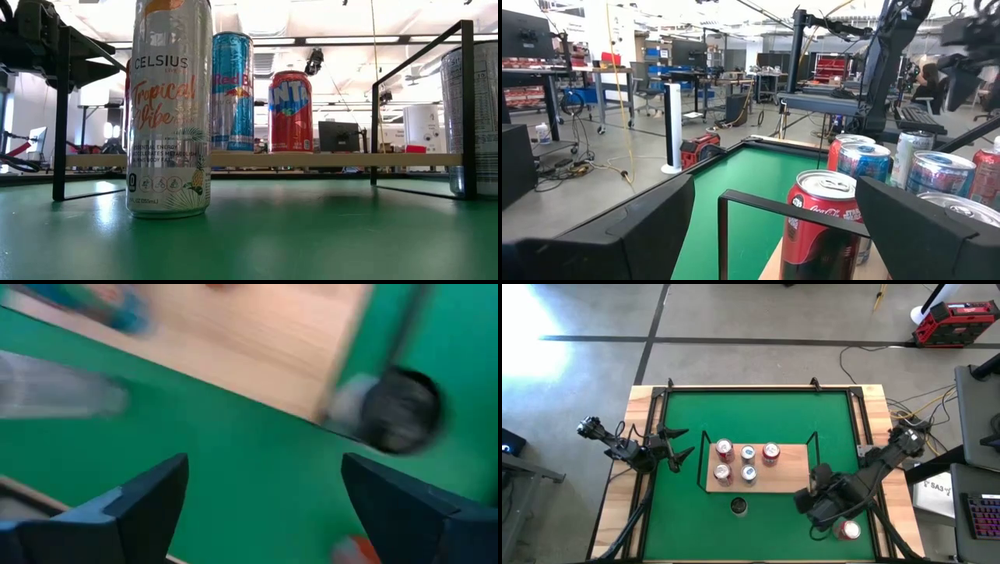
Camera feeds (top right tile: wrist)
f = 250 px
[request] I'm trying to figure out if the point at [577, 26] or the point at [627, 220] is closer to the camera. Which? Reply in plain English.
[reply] Checking the point at [577, 26] against the point at [627, 220], the one with less depth is the point at [627, 220].
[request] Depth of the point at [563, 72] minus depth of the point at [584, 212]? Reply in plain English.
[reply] The point at [563, 72] is more remote from the camera than the point at [584, 212] by 0.83 m.
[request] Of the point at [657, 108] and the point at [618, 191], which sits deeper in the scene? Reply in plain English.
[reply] Ranking the point at [657, 108] and the point at [618, 191] by depth, the farther comes out as the point at [657, 108].
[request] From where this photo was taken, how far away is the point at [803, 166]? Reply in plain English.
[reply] The point at [803, 166] lies at roughly 0.71 m from the camera.
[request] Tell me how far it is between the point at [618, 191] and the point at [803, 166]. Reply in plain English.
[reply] Going straight from the point at [618, 191] to the point at [803, 166] covers 1.77 m.
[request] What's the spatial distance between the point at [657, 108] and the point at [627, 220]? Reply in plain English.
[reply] Measured point to point, the point at [657, 108] and the point at [627, 220] are 4.83 m apart.
